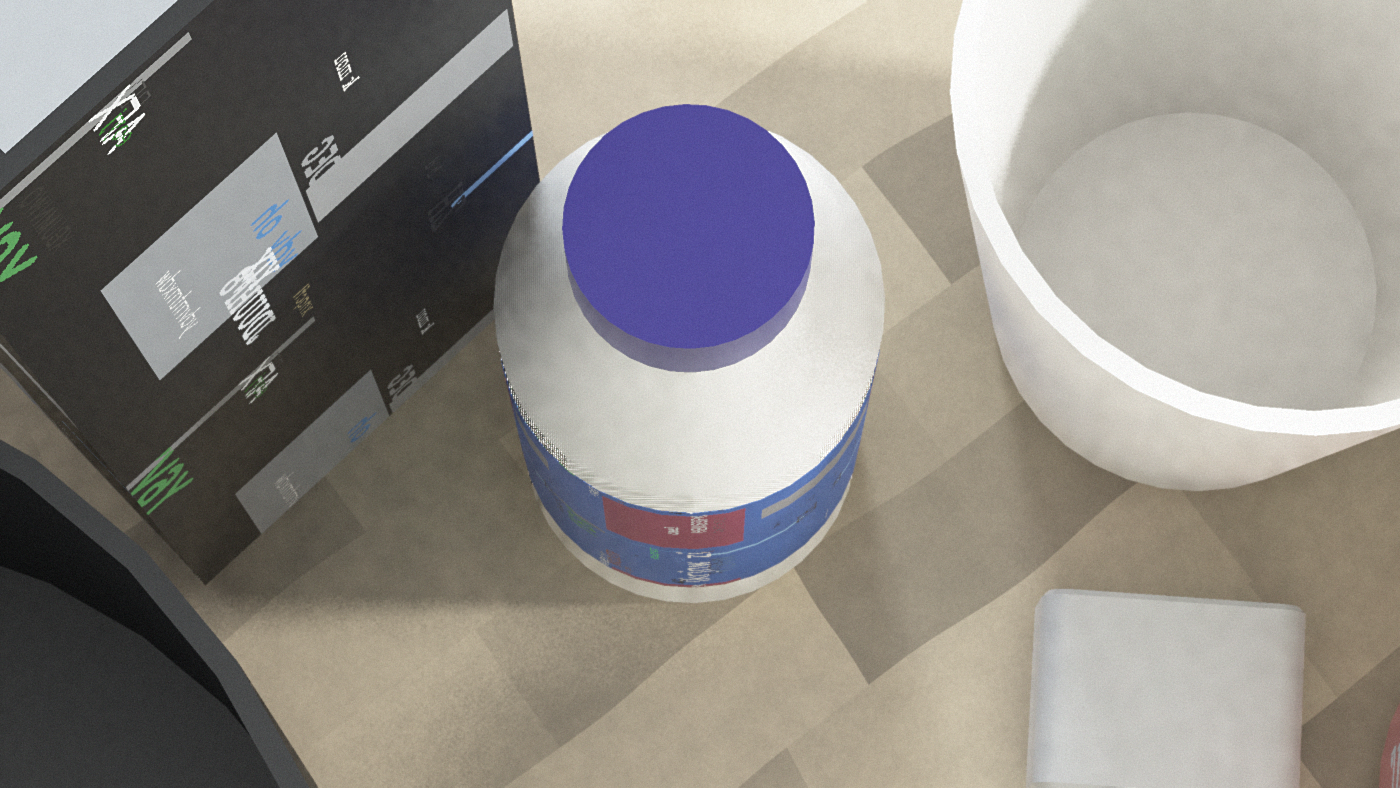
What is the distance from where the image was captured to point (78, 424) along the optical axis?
0.441 metres

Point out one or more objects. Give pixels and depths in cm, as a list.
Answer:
- bottle (689, 351): 43.7 cm

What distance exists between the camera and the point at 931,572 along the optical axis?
558 millimetres

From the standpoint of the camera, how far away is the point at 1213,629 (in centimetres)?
53.7

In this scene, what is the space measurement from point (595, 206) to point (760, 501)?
6.2cm

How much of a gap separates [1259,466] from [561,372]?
0.106m

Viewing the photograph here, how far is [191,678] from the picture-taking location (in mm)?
550

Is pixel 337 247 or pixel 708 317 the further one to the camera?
pixel 337 247

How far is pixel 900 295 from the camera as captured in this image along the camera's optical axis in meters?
0.567

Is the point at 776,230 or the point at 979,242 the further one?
the point at 979,242

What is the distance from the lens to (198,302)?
440mm

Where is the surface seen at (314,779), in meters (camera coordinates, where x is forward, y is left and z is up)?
(0.551, 0.058, -0.058)

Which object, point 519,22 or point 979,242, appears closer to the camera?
point 979,242

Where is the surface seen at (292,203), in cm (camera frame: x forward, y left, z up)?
(43.8, 4.8, 2.3)

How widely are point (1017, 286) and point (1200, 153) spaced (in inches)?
4.61

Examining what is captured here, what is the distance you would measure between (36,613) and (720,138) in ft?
0.538

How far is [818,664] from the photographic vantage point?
1.821ft

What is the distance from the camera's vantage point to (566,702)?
0.554 m
